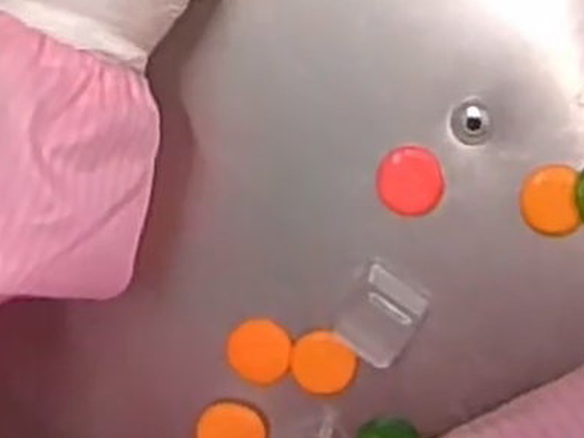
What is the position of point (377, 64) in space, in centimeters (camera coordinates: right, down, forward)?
(3.7, -6.7, 49.0)

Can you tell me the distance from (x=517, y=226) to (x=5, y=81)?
0.733 ft

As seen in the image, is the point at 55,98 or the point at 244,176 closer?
the point at 55,98

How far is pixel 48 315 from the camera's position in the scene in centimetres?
52.4

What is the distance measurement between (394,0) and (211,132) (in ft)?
0.322

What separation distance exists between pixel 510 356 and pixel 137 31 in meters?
0.217

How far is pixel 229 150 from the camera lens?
50.4 cm

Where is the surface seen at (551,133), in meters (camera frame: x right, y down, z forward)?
(0.112, -0.037, 0.483)

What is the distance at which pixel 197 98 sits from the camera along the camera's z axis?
1.646 feet

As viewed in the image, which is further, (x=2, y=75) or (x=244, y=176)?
(x=244, y=176)

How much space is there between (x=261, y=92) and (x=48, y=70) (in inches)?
4.90

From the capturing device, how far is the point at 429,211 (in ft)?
1.609

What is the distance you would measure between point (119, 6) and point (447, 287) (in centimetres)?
18.9

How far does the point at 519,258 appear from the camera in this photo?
1.622ft

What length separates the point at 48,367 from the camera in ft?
1.739

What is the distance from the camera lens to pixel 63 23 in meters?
0.407

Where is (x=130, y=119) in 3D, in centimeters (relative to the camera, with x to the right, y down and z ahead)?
(-5.8, -3.6, 41.7)

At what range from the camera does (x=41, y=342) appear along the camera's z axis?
20.74 inches

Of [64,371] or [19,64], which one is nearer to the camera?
[19,64]

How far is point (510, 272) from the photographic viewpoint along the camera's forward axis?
496mm

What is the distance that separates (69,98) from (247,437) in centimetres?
18.5
